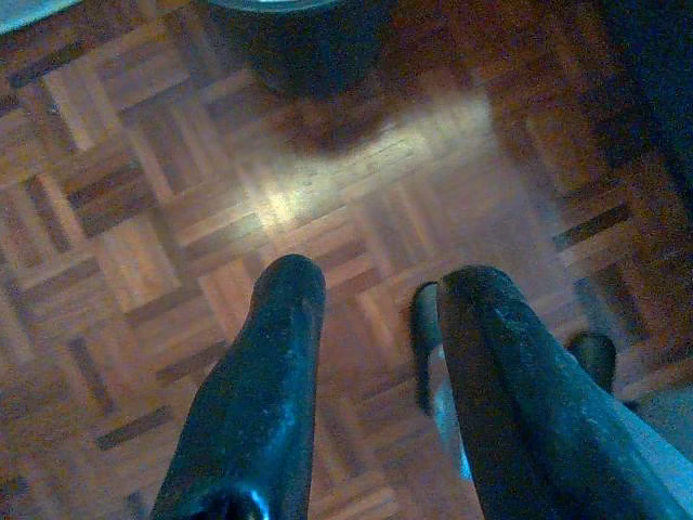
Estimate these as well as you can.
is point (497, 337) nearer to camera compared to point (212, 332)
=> Yes.
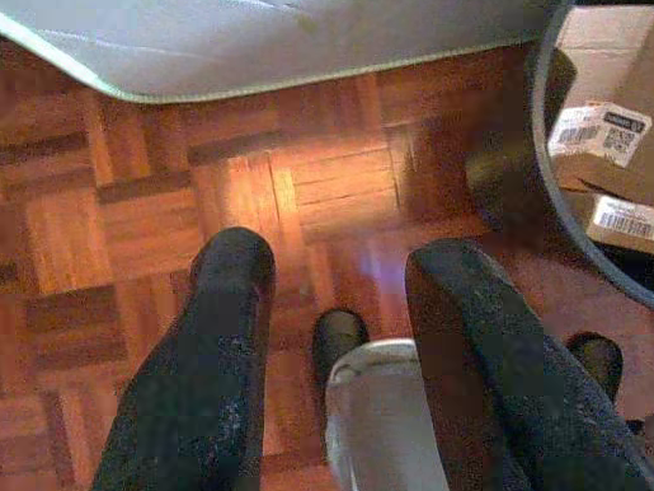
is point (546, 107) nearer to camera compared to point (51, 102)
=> Yes.
